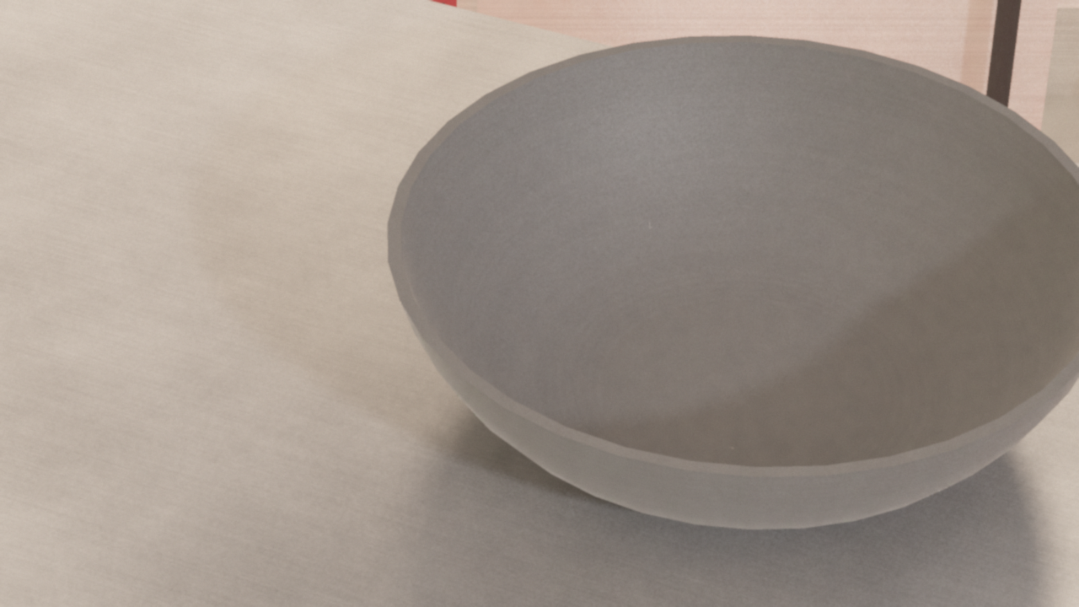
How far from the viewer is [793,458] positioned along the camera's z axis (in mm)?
690

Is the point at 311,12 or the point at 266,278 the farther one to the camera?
the point at 311,12

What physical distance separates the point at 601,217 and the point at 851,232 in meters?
0.060

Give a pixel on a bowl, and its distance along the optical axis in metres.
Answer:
[745, 276], 0.741 metres

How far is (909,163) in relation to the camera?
738mm

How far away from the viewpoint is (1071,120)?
70.08 inches

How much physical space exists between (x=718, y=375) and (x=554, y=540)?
65mm

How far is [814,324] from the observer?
0.728 m

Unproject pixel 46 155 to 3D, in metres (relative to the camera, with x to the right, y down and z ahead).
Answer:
(-0.125, -0.037, 0.785)

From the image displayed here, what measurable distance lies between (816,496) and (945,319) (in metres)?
0.107

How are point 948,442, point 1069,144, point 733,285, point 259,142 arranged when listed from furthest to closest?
1. point 1069,144
2. point 259,142
3. point 733,285
4. point 948,442

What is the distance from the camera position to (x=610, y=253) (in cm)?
73.8

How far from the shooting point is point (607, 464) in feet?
2.064

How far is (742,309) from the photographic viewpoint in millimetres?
732

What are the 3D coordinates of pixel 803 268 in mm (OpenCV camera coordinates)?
(63, -8, 741)

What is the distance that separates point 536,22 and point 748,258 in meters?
0.730

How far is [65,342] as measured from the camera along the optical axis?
2.381ft

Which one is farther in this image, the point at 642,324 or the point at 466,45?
the point at 466,45
